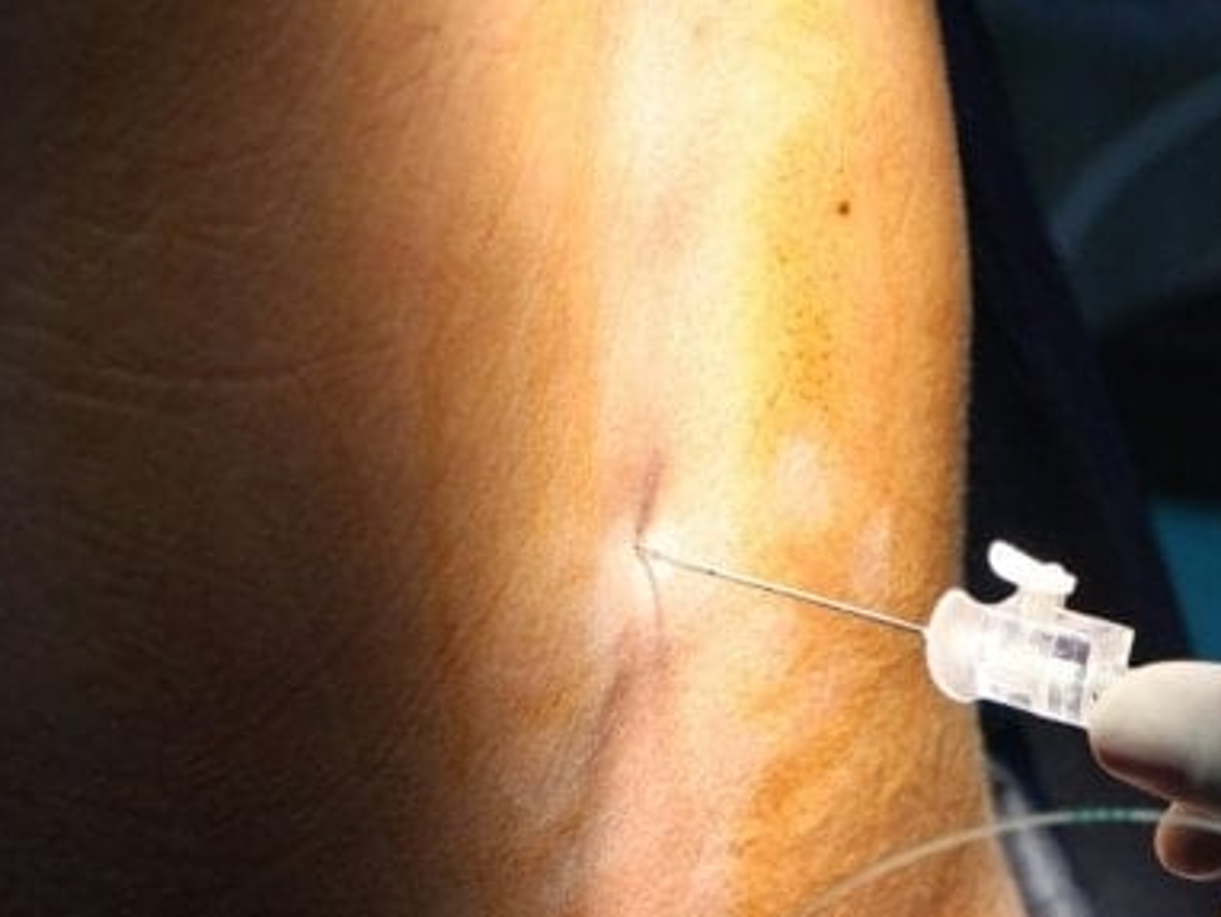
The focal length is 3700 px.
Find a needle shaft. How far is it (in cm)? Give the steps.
Position in the image: (778, 589)
Opposite edges: (640, 551), (922, 634)
Size in the image = sqrt((922 - 640)^2 + (634 - 551)^2) = 294 px
True size ≈ 4.8 cm
Distance from the camera = focal length * true size / size in the image = 3700 * 4.8 / 294 = 60.4 cm
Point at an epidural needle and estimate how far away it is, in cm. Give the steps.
Position in the image: (992, 634)
Opposite edges: (634, 544), (1120, 666)
Size in the image = sqrt((1120 - 634)^2 + (666 - 544)^2) = 501 px
True size ≈ 7.2 cm
Distance from the camera = focal length * true size / size in the image = 3700 * 7.2 / 501 = 53.2 cm
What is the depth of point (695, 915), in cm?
61.1
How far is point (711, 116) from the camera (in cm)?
60.0
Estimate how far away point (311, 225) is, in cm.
53.6
